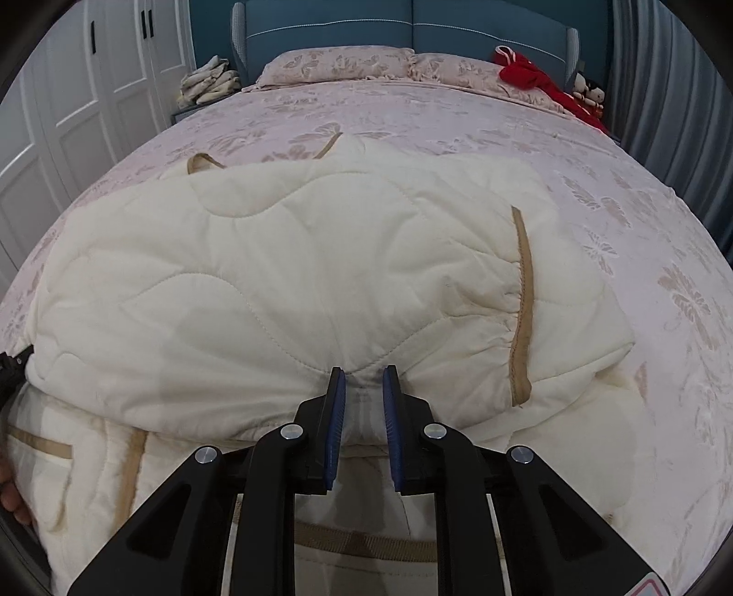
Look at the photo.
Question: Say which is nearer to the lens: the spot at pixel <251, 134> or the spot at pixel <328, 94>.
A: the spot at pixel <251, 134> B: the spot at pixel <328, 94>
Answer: A

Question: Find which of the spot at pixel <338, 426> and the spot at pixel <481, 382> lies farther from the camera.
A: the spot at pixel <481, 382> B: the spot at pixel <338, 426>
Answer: A

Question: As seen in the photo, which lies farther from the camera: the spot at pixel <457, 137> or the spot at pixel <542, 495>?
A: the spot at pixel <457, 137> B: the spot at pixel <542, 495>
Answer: A

